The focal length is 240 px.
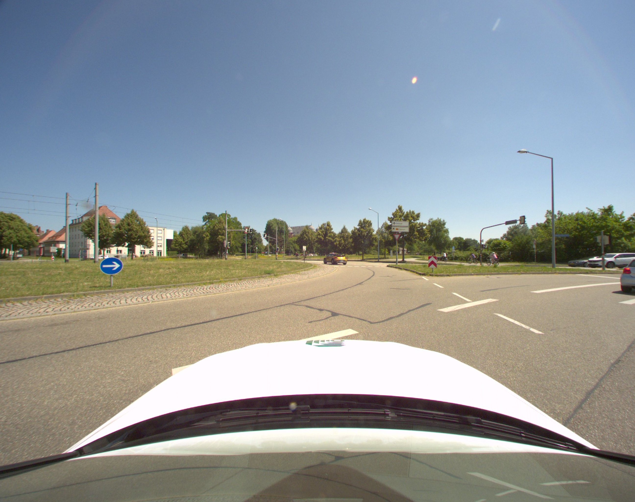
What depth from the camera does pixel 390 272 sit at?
17539mm

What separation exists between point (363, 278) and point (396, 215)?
32871mm

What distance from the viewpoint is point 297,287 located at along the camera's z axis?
9.67 metres

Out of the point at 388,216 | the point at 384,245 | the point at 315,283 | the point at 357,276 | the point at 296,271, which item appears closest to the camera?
the point at 315,283

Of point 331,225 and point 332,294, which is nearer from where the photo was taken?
point 332,294

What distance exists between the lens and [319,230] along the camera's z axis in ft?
190

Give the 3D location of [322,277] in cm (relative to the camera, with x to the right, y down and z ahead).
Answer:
(4, 158, 1344)

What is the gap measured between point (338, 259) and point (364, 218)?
25.2 metres

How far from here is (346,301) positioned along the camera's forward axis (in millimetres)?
7125

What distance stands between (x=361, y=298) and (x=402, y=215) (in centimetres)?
3974

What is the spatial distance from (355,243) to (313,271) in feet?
116

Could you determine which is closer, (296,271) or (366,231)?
(296,271)

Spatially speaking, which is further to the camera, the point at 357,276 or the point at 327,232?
the point at 327,232

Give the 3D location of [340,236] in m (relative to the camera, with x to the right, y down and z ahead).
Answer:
(5.03, -3.48, 63.89)

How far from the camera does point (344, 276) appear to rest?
14.3 metres

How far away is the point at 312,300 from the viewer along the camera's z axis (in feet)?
24.3

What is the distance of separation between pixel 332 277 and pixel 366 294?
5.13 metres

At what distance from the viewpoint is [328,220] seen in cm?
5892

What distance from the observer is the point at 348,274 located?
15.4m

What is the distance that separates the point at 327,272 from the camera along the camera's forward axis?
16434 mm

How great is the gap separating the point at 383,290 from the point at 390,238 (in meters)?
47.7

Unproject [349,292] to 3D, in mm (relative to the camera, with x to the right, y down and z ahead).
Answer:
(1026, 1547, 8707)

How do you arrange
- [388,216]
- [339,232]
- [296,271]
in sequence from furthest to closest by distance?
[339,232] → [388,216] → [296,271]
